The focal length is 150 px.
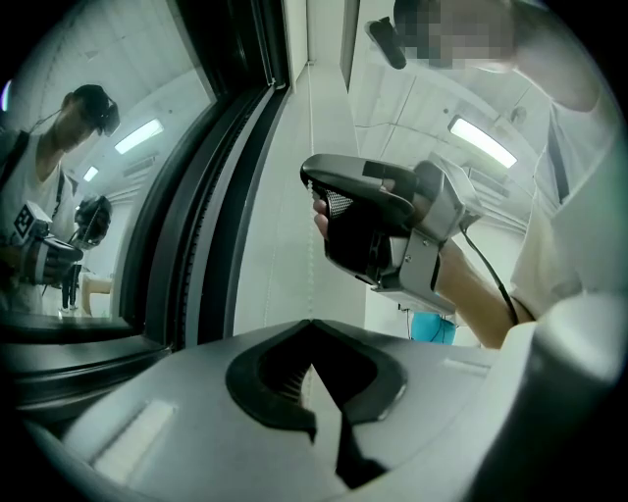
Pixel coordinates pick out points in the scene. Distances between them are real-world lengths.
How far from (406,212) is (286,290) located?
0.695 feet

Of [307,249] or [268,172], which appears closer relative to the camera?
[307,249]

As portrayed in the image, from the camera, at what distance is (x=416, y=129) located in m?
1.242

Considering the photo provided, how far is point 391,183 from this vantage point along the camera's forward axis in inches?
4.02

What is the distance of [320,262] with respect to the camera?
0.257m

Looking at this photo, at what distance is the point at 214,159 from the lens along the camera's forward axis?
0.223 m

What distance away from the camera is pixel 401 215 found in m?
0.107

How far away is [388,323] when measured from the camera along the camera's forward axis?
1.805m

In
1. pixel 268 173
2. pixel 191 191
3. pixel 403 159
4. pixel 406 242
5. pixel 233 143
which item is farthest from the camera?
pixel 403 159

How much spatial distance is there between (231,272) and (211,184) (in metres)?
0.153

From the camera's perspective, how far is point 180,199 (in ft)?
0.643

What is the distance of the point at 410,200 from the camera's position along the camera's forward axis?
0.319ft

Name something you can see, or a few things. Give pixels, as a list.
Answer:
- bead chain [310, 147]

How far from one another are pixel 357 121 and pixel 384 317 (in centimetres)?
250.4

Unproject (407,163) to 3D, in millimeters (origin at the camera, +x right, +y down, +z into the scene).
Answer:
(1397, -1256, 1761)

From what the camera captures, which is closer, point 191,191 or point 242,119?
point 191,191

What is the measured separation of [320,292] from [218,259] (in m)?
0.181

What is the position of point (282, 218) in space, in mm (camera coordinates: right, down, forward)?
(-58, -60, 281)
